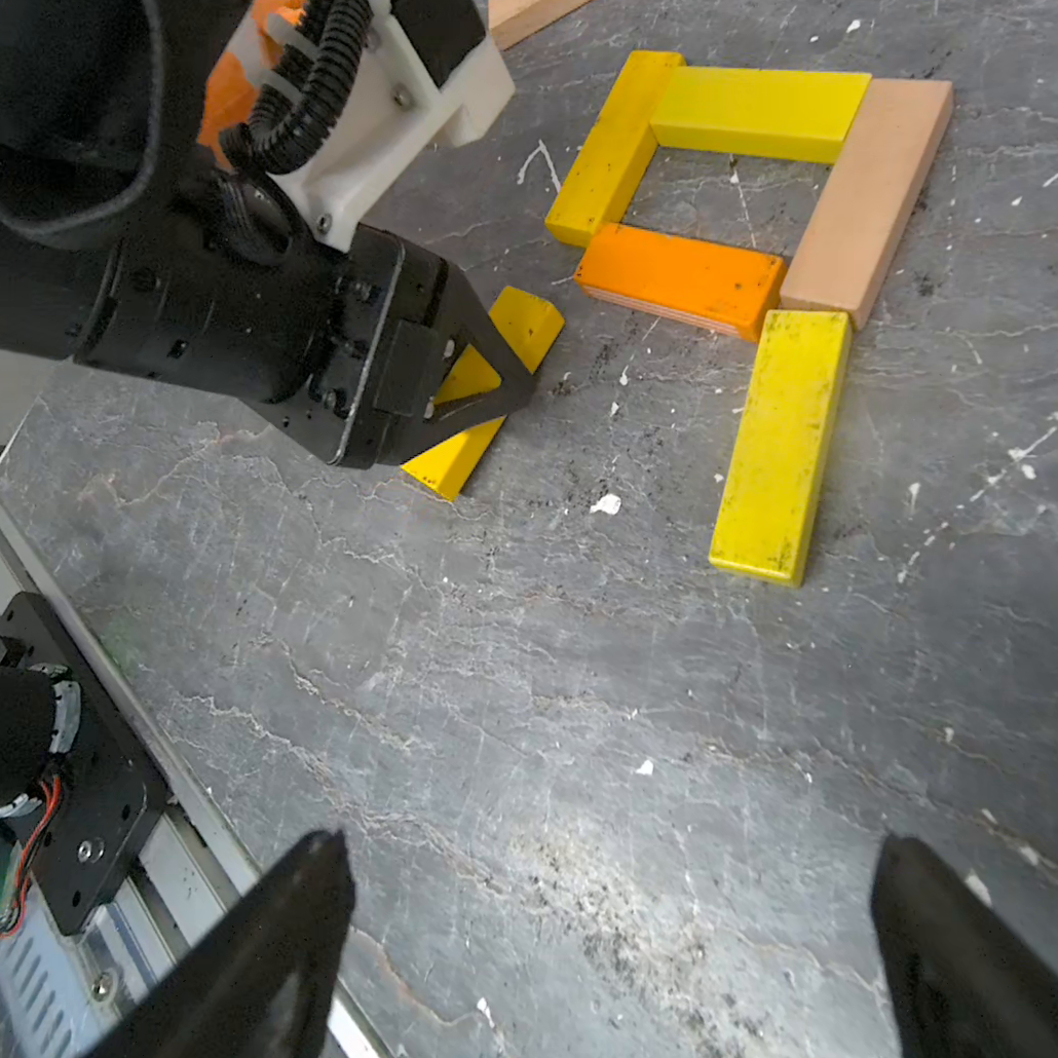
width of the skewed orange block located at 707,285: 3.3 centimetres
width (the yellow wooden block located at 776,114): 3.5 centimetres
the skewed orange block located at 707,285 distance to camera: 26.9 centimetres
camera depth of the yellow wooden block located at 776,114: 27.9 centimetres
